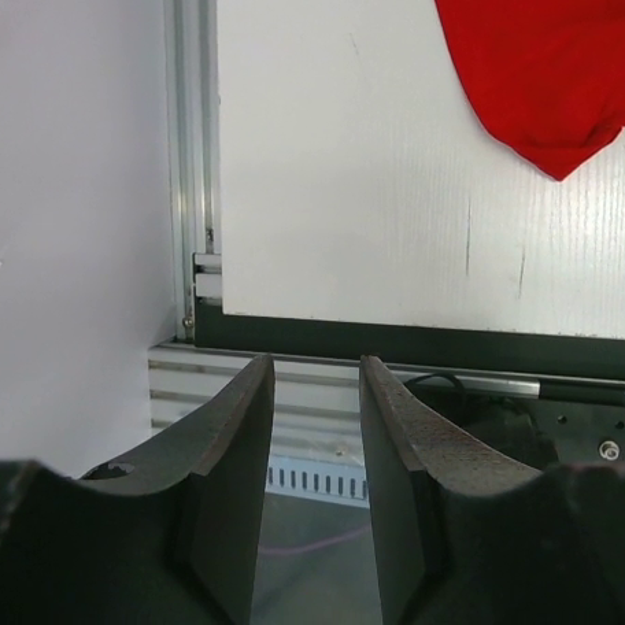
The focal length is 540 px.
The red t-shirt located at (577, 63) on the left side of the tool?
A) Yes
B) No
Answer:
B
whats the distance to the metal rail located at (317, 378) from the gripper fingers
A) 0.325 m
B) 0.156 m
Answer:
A
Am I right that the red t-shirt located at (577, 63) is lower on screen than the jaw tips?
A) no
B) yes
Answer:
A
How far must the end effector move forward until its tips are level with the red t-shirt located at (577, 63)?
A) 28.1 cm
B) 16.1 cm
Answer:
A
